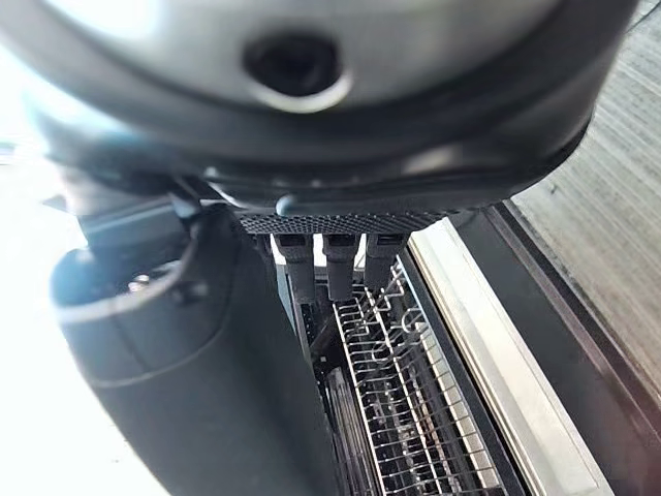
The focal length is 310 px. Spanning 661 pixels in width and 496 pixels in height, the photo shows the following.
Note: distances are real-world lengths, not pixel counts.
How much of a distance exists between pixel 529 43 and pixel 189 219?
0.179 ft

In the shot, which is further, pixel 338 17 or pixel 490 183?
pixel 490 183

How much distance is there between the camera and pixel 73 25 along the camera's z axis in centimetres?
3.5

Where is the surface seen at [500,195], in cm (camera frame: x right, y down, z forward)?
(3.6, -1.4, 6.6)

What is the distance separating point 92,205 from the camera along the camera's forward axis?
0.048m

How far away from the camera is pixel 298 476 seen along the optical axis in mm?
65

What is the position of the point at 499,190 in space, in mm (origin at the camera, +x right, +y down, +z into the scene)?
(34, -14, 63)

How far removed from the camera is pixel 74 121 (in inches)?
1.70

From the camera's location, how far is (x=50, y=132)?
0.044 m

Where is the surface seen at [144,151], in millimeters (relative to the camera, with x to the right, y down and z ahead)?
(-27, -16, 46)

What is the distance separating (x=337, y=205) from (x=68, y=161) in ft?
0.148

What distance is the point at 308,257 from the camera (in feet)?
0.482

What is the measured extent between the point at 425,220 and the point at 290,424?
0.212 ft

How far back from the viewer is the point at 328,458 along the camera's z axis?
0.243 ft

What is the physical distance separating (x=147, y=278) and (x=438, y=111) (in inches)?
2.00

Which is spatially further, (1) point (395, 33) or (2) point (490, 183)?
(2) point (490, 183)

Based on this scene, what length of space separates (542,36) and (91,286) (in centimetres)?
7.3

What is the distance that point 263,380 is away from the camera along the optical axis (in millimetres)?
57

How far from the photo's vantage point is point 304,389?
6.7cm
